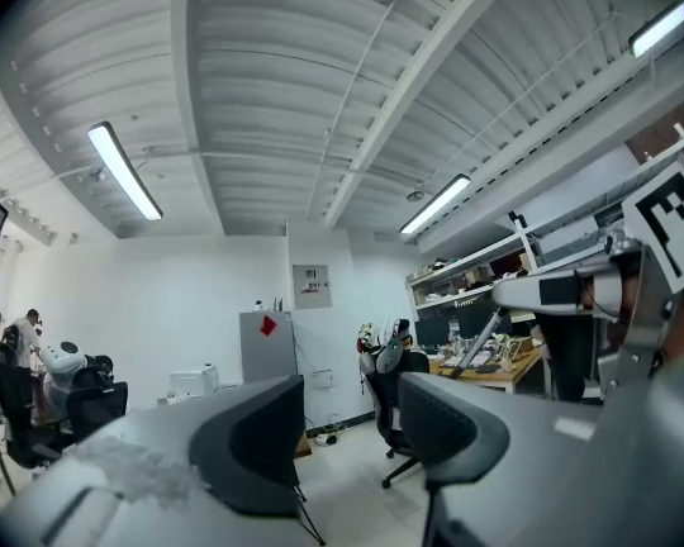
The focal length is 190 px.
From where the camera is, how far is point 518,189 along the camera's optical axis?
5.761 ft

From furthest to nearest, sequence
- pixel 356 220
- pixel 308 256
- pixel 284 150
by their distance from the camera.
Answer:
pixel 356 220 → pixel 308 256 → pixel 284 150

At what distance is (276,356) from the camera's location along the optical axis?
1.67 metres

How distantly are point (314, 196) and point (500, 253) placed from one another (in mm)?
2556

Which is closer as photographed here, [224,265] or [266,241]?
[224,265]

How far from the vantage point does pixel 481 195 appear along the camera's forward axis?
227.5 centimetres

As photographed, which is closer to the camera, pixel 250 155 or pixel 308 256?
pixel 250 155

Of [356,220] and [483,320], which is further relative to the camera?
[356,220]

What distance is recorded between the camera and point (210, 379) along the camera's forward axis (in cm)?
133.7

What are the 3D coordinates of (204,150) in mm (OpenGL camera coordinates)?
(-1167, 1049, -1268)

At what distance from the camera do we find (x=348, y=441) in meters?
1.64

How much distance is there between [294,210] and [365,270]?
1.39m

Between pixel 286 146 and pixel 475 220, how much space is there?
265.1 cm

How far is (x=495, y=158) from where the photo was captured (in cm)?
167.0

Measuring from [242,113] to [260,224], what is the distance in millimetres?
1647

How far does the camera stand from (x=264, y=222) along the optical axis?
260.9 cm

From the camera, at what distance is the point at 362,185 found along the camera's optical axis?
2210mm

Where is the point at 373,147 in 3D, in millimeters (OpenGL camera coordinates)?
(260, 1093, -1470)

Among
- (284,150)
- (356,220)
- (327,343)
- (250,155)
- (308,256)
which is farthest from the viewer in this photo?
(356,220)

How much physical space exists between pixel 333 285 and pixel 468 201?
7.879ft

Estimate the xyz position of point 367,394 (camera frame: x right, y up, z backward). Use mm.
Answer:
(322, -1543, -2168)

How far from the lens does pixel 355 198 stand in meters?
2.42

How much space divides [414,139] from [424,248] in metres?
2.22
